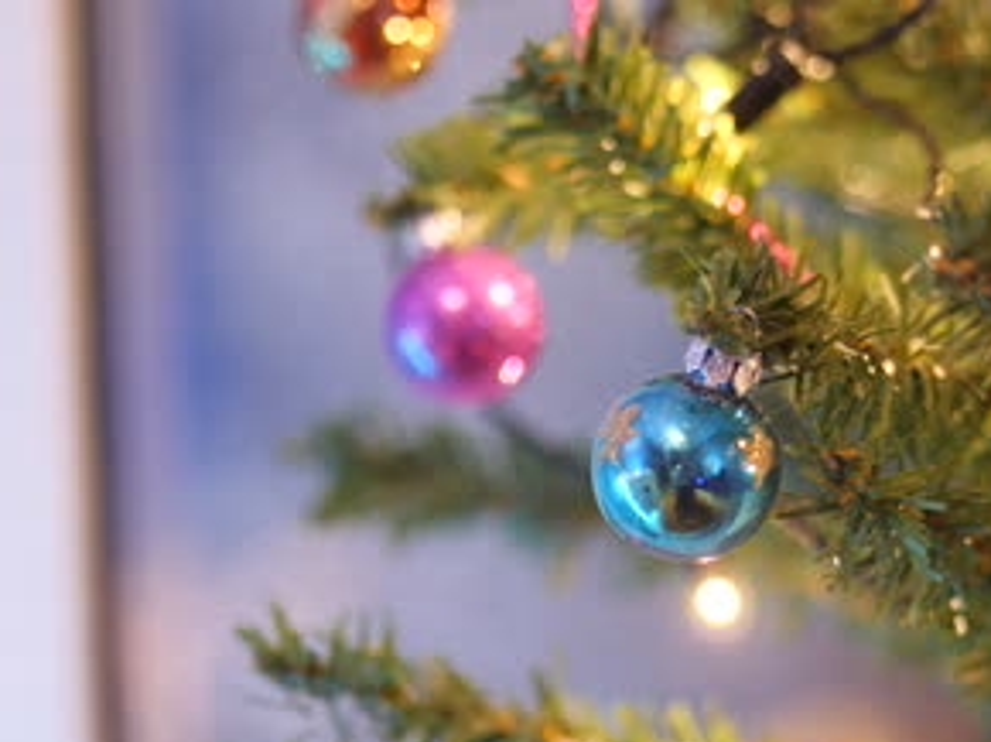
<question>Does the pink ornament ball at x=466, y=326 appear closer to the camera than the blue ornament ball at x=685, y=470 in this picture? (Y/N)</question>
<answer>N</answer>
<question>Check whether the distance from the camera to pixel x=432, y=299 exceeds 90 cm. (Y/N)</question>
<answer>N</answer>
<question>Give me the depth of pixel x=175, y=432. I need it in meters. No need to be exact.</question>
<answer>0.51</answer>
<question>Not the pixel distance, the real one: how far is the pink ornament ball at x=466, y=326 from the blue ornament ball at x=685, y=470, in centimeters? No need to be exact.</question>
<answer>10</answer>
